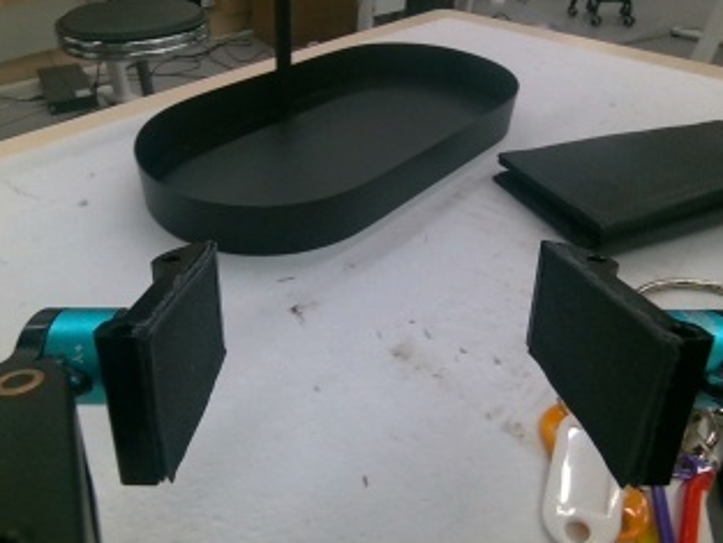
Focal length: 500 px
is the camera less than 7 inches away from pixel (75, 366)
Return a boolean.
True
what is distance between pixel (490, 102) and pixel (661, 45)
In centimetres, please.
About 298.5 centimetres.
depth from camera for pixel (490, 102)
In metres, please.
About 0.406 metres.
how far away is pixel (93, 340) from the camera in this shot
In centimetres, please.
About 7.0 centimetres.
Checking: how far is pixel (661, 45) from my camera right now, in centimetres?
About 275.0 centimetres.
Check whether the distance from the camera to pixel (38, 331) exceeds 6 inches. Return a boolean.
False
